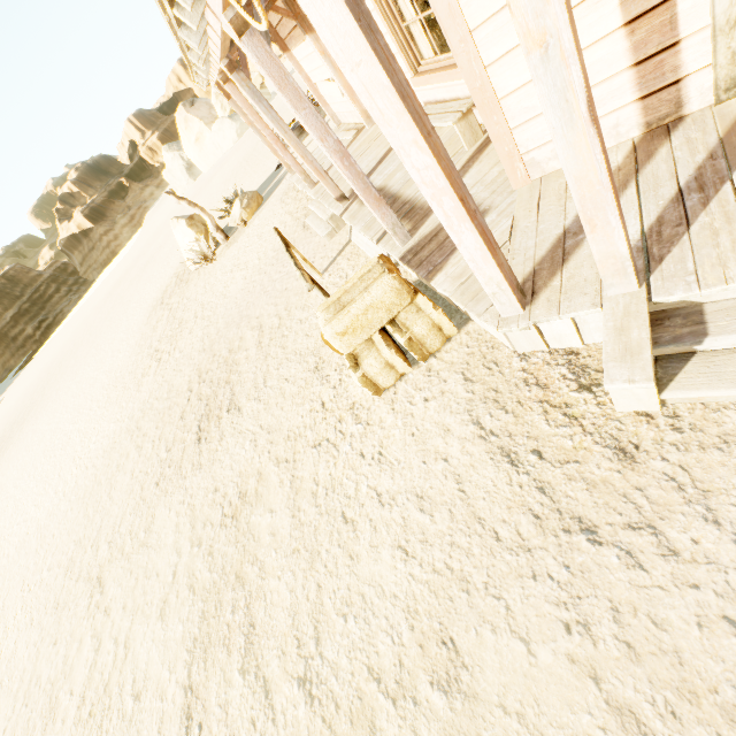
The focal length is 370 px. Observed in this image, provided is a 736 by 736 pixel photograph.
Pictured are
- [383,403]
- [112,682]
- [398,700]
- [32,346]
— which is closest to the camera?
[398,700]

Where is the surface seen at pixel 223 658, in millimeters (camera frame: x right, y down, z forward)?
(-1347, 2711, 3436)

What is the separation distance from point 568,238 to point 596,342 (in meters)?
0.86

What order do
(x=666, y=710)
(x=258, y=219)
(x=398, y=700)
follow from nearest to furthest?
(x=666, y=710) → (x=398, y=700) → (x=258, y=219)

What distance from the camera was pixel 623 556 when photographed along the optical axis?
6.75 feet

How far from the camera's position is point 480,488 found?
2771mm

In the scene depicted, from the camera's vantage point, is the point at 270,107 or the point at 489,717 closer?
the point at 489,717

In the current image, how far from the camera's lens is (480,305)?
317 centimetres

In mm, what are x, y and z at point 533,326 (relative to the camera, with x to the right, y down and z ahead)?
(1275, -324, 2844)

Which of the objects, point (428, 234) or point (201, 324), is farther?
point (201, 324)

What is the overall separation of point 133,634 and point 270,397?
3.30m

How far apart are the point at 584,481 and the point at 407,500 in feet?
4.42

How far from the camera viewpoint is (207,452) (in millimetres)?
5797

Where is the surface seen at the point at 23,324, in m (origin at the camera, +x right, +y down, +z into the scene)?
(-68.56, -8.58, 73.25)

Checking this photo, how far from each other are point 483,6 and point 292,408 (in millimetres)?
4312

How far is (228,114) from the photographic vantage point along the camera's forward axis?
3806cm

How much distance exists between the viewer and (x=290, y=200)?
36.1 ft

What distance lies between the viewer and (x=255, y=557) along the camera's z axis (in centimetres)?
388

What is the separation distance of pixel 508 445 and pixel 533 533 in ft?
2.08

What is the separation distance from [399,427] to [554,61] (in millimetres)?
2812

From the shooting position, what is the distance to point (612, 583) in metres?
2.03

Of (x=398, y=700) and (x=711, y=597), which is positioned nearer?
(x=711, y=597)

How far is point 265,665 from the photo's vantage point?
10.2ft
